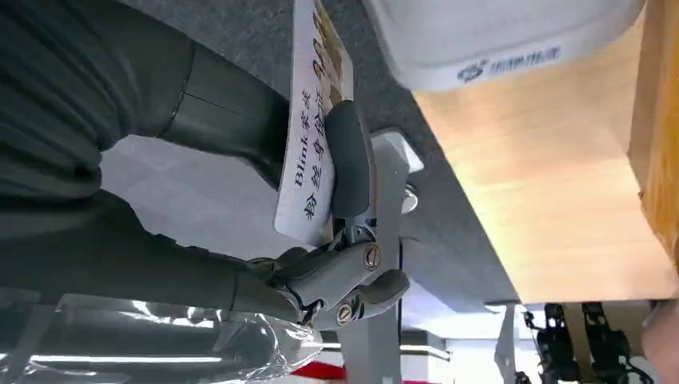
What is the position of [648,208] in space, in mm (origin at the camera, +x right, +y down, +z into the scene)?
(170, 8, 189)

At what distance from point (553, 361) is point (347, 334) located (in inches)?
50.10

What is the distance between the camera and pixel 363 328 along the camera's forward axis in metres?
1.025

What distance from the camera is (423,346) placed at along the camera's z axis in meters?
4.948

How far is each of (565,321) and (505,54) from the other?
2129 millimetres

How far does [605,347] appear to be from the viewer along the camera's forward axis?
1576 millimetres

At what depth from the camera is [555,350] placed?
1.705 meters

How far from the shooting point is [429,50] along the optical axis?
12.8 centimetres

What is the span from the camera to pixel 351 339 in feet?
3.383

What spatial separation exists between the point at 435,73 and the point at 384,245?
3.792 ft

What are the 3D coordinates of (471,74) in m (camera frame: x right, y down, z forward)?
(0.051, -0.046, 0.134)

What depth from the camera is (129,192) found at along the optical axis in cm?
207.3

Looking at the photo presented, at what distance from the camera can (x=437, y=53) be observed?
0.128m

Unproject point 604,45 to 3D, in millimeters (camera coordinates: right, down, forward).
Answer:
(95, -54, 123)

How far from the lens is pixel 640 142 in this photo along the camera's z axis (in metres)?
0.193
